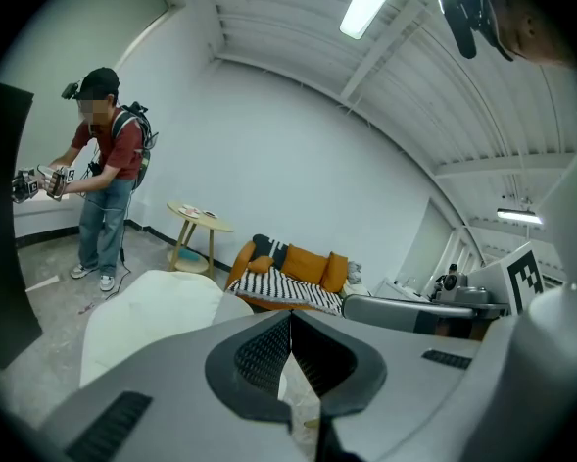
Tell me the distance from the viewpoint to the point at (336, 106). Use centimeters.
168.4 centimeters
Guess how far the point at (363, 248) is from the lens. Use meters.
1.984 meters
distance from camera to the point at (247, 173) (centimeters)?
171.0 centimeters
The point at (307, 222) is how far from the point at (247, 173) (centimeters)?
95.4 centimeters
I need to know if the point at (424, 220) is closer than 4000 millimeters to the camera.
yep
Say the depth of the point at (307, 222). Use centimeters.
185.7 centimeters
